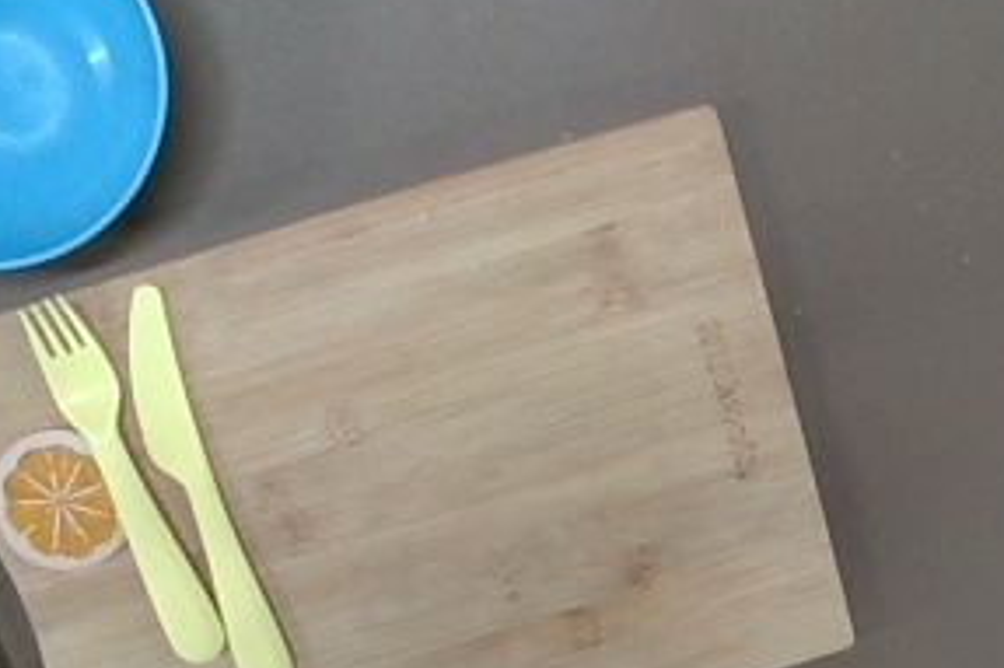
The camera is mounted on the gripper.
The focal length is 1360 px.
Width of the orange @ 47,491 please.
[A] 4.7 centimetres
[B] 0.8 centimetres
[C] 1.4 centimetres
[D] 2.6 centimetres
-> A
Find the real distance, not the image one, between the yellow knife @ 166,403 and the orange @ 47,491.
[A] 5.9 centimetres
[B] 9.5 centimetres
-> A
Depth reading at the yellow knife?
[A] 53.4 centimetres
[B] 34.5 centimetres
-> A
